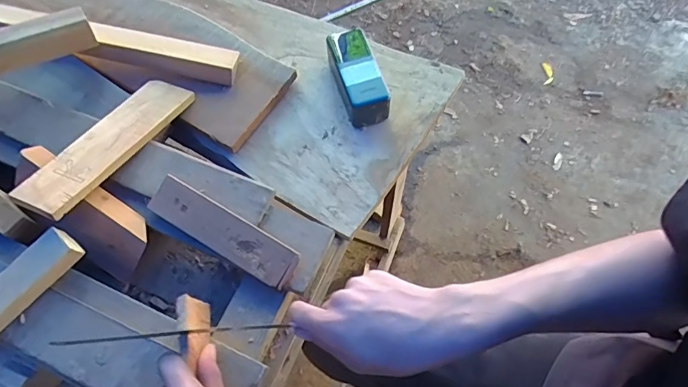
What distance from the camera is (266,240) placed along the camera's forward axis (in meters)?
0.483

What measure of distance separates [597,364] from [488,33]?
131.4 cm

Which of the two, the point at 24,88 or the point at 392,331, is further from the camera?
the point at 24,88

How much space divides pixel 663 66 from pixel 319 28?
1.307m

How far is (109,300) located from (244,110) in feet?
0.944

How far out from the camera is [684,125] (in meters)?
1.322

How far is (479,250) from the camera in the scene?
47.62 inches

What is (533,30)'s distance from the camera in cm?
151.7

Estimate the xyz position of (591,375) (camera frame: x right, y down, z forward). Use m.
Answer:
(0.245, 0.180, 0.443)

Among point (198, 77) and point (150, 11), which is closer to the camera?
point (198, 77)

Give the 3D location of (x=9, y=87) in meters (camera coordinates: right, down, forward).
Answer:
(-0.447, -0.142, 0.599)

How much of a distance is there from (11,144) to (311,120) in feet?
1.260

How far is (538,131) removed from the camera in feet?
4.410

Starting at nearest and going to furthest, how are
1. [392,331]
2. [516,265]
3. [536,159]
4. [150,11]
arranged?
[392,331] → [150,11] → [516,265] → [536,159]

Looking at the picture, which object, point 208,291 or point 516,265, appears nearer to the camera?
point 208,291

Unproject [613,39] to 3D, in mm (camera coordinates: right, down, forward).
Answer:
(890, -510, 1479)

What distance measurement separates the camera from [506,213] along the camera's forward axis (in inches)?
49.20

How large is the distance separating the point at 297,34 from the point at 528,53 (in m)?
1.077

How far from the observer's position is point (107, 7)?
70.1cm

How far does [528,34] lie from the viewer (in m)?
1.517

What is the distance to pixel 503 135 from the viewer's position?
1357 mm

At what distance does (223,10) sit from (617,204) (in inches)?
44.58

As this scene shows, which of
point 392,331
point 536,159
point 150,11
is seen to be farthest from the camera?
point 536,159
